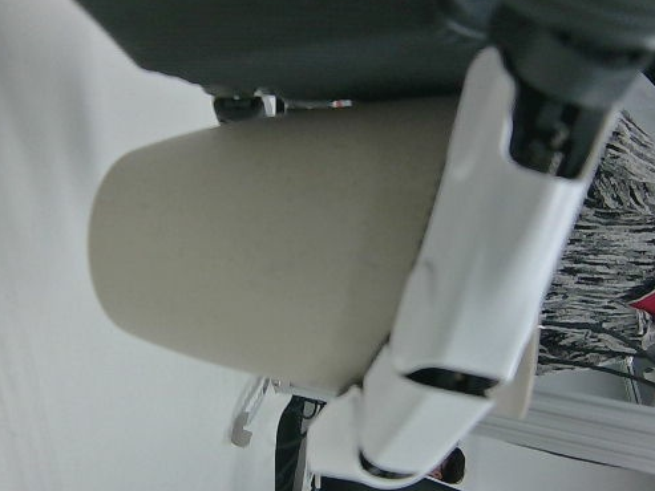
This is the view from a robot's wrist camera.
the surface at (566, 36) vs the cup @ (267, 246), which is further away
It would be the cup @ (267, 246).
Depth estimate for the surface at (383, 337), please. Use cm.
11 cm from the camera.
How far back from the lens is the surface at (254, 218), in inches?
Estimated at 5 in.
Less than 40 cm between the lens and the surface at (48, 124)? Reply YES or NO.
YES
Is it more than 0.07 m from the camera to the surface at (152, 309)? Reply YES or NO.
YES
